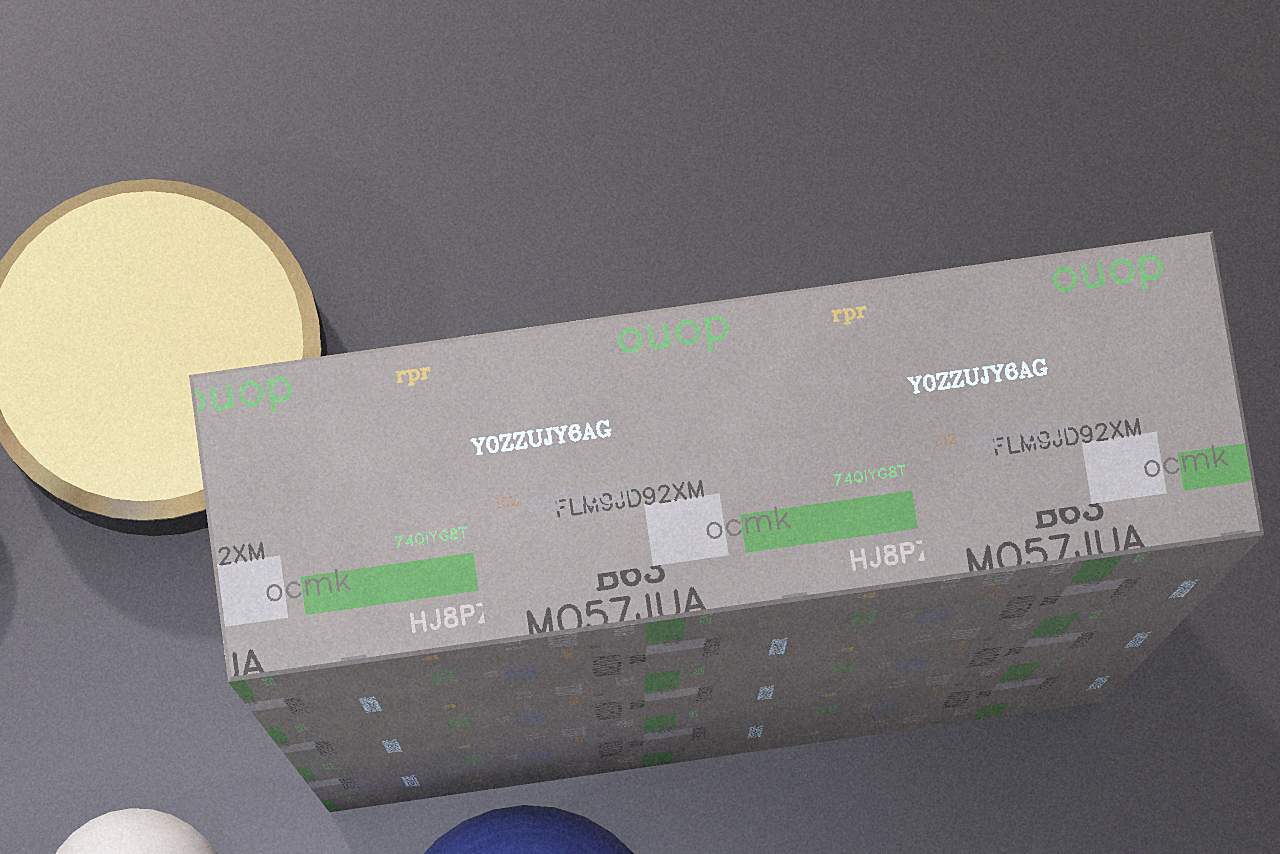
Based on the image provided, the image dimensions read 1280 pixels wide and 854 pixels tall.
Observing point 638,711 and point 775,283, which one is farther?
point 775,283

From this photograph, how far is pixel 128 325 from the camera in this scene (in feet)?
3.54

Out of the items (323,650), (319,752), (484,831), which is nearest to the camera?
(323,650)

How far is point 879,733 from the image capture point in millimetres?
1096

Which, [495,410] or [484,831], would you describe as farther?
[484,831]

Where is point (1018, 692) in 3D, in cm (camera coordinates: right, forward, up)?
(8.9, 104.5, -6.3)

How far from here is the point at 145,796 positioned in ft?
3.59

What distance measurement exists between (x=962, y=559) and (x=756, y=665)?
10.2 centimetres

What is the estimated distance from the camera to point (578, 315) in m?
1.12

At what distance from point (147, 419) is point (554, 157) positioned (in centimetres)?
12.8

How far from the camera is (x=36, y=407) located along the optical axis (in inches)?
42.35

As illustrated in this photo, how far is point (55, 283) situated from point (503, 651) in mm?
287

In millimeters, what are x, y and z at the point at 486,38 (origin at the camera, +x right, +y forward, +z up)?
(-39, 1128, 99)

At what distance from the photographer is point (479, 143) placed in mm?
1123

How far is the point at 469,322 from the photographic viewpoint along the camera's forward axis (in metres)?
1.11

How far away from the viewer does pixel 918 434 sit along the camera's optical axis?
2.706ft

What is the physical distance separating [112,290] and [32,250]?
0.02m
